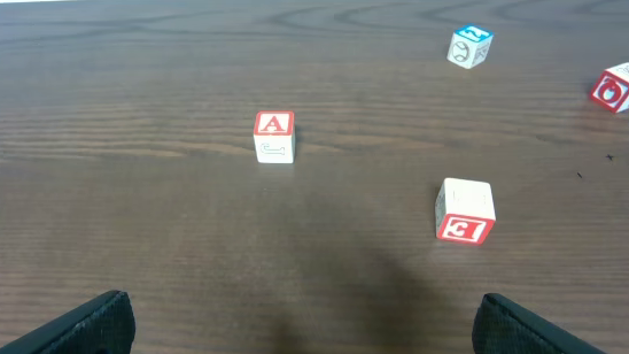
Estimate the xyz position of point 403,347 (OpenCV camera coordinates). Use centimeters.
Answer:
(5.0, 9.6, 21.0)

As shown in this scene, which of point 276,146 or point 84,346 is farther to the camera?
point 276,146

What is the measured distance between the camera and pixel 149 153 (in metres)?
0.318

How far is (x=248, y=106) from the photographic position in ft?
1.189

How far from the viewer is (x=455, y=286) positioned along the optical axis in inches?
9.25

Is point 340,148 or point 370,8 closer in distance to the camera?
point 340,148

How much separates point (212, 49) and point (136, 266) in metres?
0.285

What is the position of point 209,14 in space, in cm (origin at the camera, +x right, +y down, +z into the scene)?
(-14.4, -22.2, 50.3)

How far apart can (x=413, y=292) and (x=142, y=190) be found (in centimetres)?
21.5

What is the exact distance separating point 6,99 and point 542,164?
20.47 inches

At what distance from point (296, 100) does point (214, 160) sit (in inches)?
4.18

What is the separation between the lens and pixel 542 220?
0.881 ft

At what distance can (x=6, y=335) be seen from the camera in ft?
0.701

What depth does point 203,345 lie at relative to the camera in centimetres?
21.1

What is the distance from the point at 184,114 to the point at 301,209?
164mm

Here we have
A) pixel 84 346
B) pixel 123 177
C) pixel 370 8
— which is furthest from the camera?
pixel 370 8

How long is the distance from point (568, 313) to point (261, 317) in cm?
18.2

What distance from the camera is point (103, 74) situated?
1.334 ft

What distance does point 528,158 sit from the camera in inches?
12.21

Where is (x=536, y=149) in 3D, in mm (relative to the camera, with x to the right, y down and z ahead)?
(185, -23, 316)

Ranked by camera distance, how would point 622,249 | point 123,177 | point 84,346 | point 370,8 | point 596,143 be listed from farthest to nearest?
1. point 370,8
2. point 596,143
3. point 123,177
4. point 622,249
5. point 84,346

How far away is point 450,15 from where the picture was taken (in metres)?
0.488

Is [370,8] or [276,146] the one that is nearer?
[276,146]
